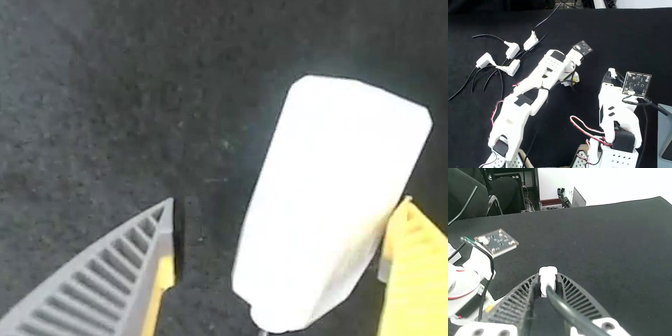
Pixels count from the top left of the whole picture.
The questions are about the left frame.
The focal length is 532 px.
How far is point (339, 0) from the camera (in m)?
0.115
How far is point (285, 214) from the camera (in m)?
0.114
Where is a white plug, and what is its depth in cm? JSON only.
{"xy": [331, 198], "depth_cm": 11.1}
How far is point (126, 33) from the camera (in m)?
0.121
